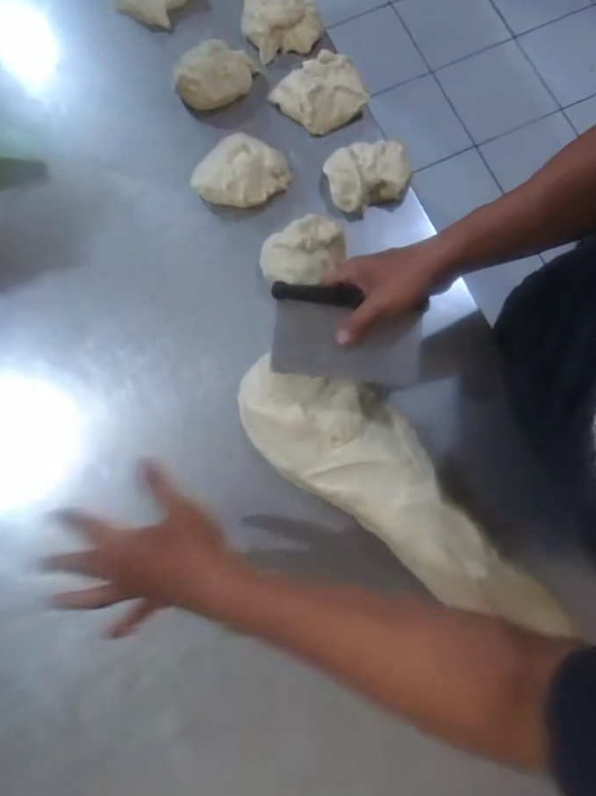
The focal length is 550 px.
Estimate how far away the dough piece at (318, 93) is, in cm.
73.2
